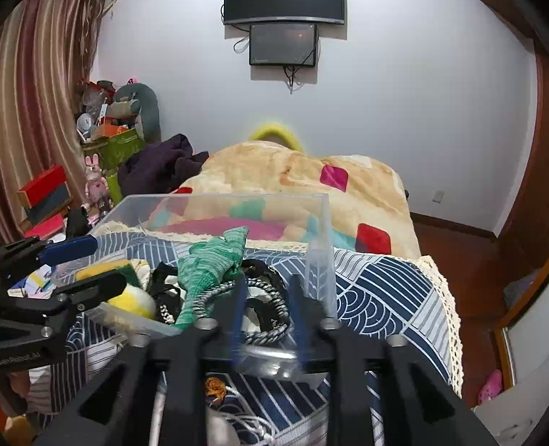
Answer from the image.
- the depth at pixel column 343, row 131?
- 51 in
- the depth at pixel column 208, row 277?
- 6 in
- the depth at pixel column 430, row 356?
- 5 in
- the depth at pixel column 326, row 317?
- 3 in
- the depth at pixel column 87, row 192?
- 31 in
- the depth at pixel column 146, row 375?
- 2 in
